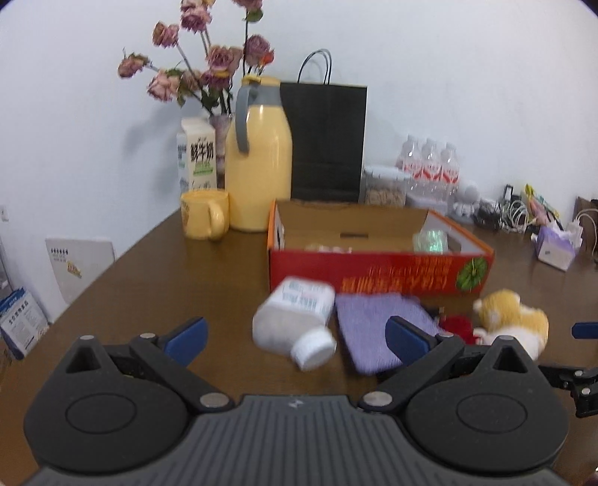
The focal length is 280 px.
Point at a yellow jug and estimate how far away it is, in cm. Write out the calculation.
Pixel: (258, 161)
Edge pixels: (225, 152), (292, 154)
Size in the image = √((292 - 225)² + (154 - 152)²) = 67 px
True size ≈ 13.4 cm
Distance from the camera = focal length × true size / size in the image = 280 × 13.4 / 67 = 56.0 cm
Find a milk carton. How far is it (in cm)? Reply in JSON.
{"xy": [196, 145], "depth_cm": 56.6}
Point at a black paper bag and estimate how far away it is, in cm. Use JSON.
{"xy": [324, 115], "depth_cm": 60.6}
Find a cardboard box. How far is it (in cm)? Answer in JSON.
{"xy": [368, 242], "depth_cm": 53.9}
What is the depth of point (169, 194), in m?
0.797
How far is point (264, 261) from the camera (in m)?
0.447
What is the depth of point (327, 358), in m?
0.244
